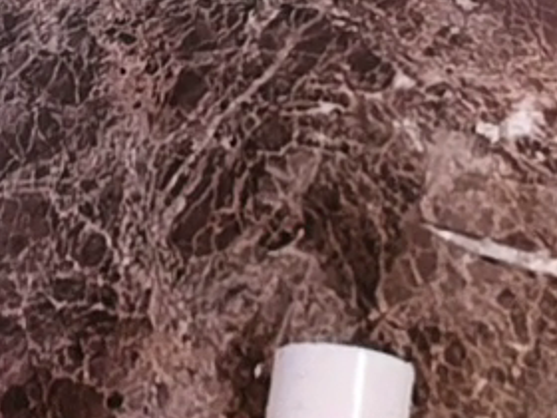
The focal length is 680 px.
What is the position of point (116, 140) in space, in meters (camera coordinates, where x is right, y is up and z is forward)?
(-0.038, 0.015, 0.157)

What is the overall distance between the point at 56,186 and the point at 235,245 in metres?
0.044

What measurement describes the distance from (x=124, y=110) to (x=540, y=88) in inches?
4.07

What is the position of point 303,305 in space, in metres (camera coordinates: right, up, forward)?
(0.005, -0.019, 0.134)

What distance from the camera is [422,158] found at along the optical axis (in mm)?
151

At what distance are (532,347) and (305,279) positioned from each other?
0.047 meters

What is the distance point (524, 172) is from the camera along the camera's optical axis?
148 mm

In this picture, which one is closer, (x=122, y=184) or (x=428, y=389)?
(x=428, y=389)

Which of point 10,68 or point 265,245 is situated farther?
point 10,68

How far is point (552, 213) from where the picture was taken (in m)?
0.142

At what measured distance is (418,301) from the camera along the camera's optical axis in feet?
0.436

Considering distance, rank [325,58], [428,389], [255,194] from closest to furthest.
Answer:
1. [428,389]
2. [255,194]
3. [325,58]

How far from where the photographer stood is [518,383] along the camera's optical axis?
122 mm

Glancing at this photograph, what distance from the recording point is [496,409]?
0.394 feet

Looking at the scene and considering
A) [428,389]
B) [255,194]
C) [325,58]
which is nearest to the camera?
[428,389]

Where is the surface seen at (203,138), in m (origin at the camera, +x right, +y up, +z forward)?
(-0.017, 0.016, 0.156)

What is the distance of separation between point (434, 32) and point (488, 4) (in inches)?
0.81

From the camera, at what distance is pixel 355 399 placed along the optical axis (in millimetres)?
102

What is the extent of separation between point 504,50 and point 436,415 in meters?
0.098

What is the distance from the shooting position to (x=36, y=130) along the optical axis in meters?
0.159

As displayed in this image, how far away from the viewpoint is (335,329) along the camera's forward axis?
0.131 m

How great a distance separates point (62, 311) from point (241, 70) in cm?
7.3

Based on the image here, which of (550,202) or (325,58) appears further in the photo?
(325,58)
